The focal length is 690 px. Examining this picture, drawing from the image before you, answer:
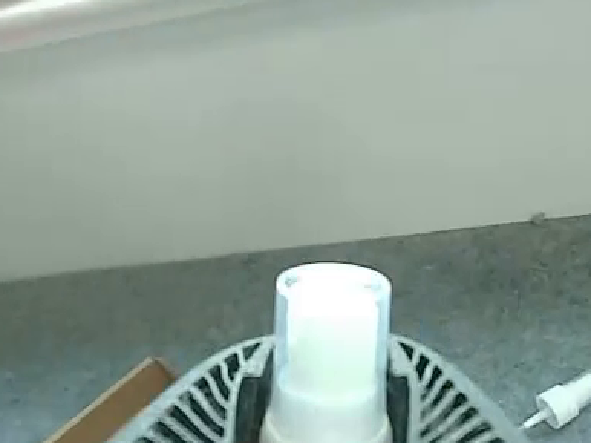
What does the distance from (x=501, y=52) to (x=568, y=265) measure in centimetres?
17.3

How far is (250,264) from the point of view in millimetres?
638

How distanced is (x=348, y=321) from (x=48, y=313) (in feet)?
2.04

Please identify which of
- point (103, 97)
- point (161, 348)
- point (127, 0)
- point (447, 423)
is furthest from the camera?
point (161, 348)

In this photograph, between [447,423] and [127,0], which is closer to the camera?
[447,423]

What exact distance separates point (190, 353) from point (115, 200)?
154mm

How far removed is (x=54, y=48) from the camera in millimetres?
523

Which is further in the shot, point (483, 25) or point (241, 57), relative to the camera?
point (241, 57)

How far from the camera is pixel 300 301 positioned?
0.12 meters

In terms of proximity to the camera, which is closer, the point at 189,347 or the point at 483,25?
the point at 483,25

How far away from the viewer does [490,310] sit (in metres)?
0.51

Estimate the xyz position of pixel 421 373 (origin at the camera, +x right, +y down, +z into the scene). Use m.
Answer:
(0.022, 0.026, 0.119)

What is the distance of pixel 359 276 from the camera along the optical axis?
0.13 m

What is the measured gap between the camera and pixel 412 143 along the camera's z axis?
0.53 m

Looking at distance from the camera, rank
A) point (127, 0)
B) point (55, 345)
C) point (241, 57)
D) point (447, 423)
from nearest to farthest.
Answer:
point (447, 423) → point (127, 0) → point (241, 57) → point (55, 345)

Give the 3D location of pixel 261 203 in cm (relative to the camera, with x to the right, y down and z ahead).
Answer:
(-3.0, -1.6, 60.1)

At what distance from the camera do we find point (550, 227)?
21.59 inches

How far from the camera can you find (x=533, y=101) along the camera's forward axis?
48.6cm

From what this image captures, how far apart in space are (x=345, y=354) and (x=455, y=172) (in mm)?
447

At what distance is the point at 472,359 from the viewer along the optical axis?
1.590 ft

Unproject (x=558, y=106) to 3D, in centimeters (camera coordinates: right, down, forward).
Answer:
(19.0, -8.4, 48.5)

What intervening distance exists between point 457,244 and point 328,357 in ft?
1.55

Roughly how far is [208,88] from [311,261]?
0.18 m
